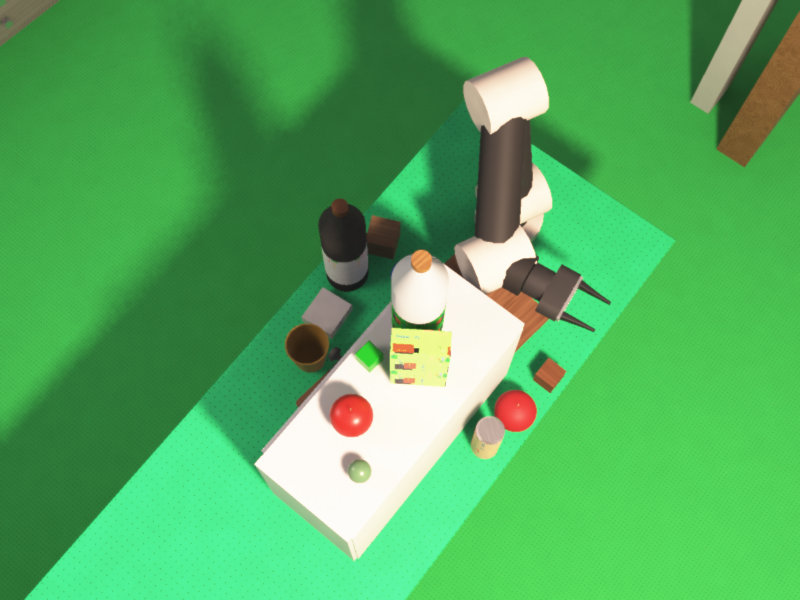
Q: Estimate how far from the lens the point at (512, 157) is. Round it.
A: 1.8 meters
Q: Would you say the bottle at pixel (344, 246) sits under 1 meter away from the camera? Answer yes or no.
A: no
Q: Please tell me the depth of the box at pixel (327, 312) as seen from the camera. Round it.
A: 2.0 meters
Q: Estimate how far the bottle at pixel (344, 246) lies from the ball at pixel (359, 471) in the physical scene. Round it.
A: 0.4 meters
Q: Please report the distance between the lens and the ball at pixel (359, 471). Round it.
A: 1.6 meters
